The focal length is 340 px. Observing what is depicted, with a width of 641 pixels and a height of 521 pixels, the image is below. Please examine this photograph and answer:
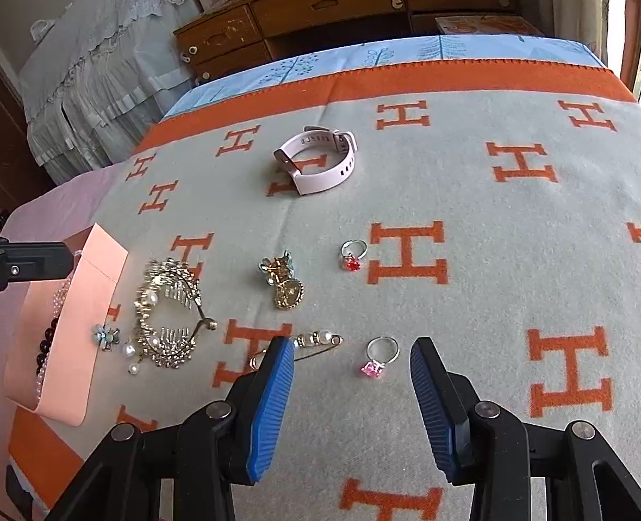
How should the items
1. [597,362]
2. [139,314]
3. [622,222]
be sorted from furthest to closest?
[139,314]
[622,222]
[597,362]

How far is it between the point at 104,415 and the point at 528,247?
31.8 centimetres

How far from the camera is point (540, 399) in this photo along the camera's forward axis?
121 millimetres

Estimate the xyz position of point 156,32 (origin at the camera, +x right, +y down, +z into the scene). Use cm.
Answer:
(-69.4, -91.9, 100.2)

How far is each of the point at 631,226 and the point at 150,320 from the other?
0.349 m

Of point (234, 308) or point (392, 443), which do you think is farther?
point (234, 308)

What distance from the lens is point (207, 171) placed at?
1.049 ft

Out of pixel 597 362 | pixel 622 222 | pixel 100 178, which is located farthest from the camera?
pixel 100 178

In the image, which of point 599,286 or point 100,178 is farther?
point 100,178

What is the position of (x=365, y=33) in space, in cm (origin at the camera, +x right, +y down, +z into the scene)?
(12.8, -74.7, 90.4)

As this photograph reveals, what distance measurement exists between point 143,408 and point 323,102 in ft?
1.062

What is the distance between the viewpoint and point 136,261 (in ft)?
0.918

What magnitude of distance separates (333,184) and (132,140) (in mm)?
1589

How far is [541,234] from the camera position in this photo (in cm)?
16.6

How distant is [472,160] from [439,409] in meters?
0.194

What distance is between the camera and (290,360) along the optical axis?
11.0cm

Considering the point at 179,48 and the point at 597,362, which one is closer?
the point at 597,362

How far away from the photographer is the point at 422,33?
824 millimetres

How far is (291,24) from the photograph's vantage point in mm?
903

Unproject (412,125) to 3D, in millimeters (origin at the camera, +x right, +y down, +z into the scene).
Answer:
(76, -115, 257)

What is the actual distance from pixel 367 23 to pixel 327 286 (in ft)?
3.388

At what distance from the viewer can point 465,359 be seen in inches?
5.73

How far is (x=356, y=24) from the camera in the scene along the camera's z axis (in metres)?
0.882
